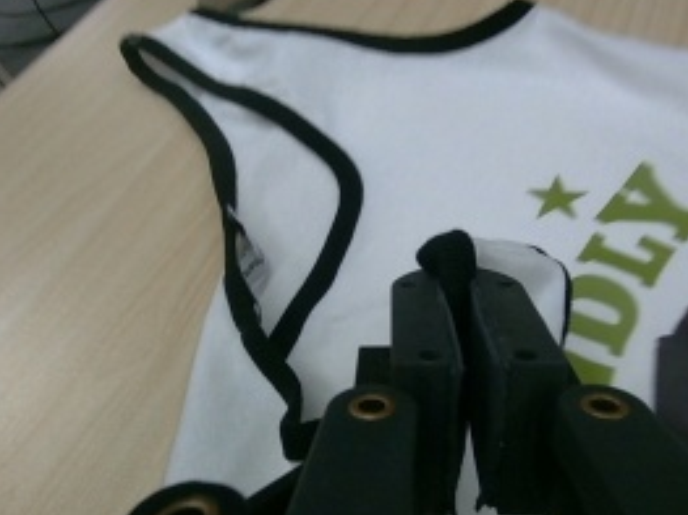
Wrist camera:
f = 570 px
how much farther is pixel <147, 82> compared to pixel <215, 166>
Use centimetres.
4.5
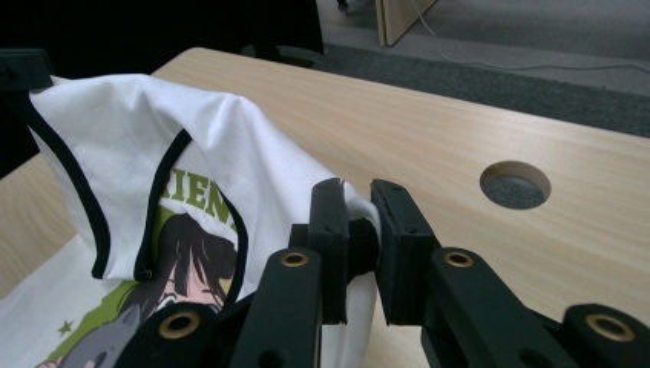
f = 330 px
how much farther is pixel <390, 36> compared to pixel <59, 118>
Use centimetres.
148.8
